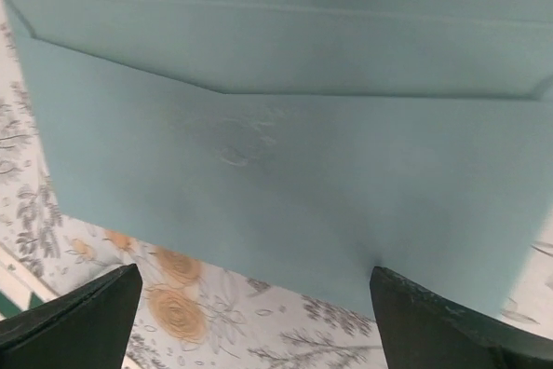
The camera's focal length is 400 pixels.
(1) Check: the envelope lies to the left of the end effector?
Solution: No.
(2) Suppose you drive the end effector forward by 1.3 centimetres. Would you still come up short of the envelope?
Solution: Yes.
